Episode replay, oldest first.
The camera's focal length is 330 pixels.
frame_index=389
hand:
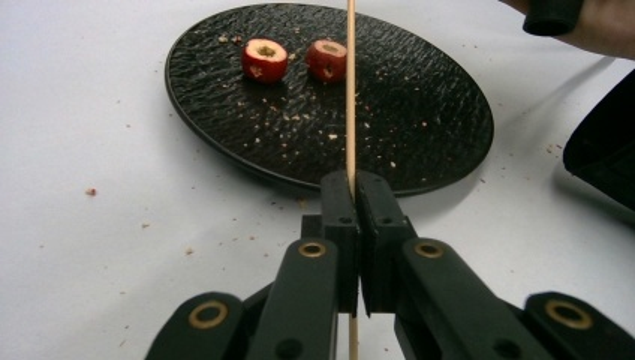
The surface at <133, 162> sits 16 centimetres from the camera.
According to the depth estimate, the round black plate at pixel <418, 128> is 21 centimetres from the camera.
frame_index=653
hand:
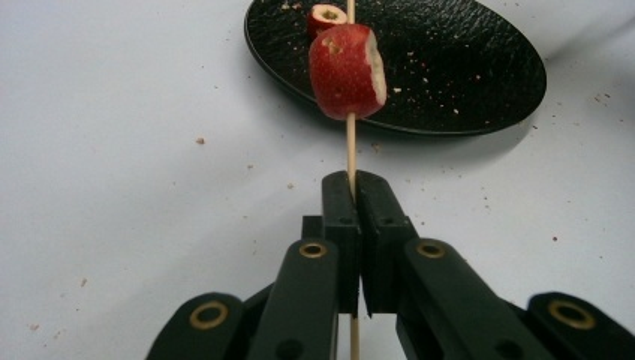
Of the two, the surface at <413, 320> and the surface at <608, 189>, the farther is the surface at <608, 189>.
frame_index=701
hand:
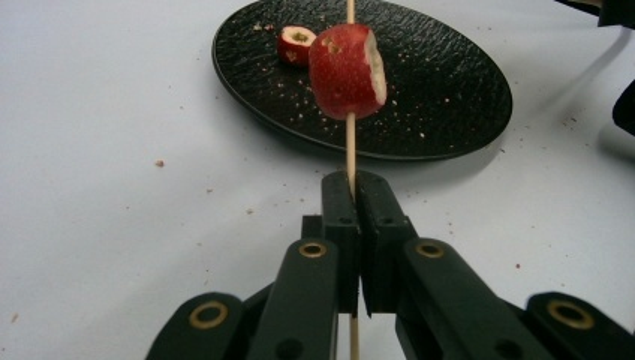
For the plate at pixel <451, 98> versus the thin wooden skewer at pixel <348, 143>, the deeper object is the plate.
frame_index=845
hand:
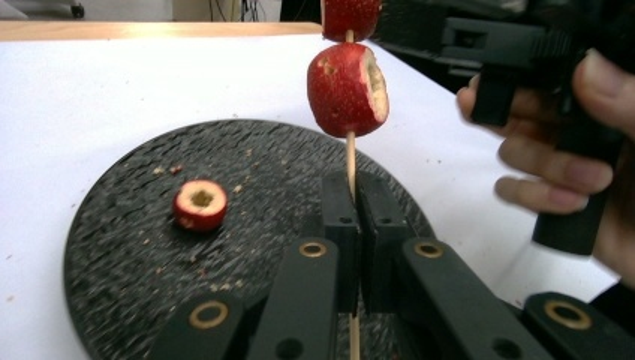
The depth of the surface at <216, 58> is 37 centimetres.
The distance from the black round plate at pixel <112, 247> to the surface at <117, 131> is 12 centimetres.
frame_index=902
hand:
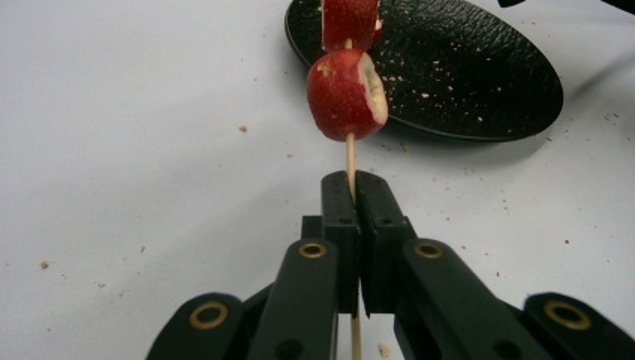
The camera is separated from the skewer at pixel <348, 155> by 10 centimetres.
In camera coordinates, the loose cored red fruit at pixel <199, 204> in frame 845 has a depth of 18 centimetres.
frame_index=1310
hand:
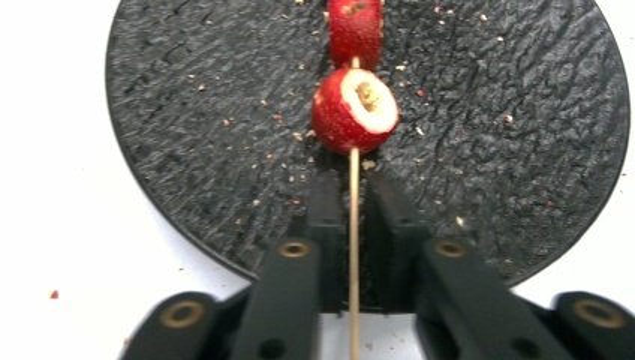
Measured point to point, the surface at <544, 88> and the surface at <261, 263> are 14 centimetres apart.
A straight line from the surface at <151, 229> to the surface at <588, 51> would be 20 centimetres long.
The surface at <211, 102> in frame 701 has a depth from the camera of 21 centimetres.
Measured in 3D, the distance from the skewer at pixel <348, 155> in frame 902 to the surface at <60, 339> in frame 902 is 12 centimetres.
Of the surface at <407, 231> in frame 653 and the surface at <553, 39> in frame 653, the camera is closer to the surface at <407, 231> in frame 653.
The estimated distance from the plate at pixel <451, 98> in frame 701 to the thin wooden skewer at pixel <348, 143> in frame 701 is 16 centimetres.
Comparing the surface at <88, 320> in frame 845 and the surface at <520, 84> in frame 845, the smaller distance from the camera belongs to the surface at <88, 320> in frame 845.
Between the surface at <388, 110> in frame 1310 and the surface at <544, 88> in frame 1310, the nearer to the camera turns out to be the surface at <388, 110> in frame 1310.
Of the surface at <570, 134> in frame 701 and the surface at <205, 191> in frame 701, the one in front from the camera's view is the surface at <205, 191> in frame 701.
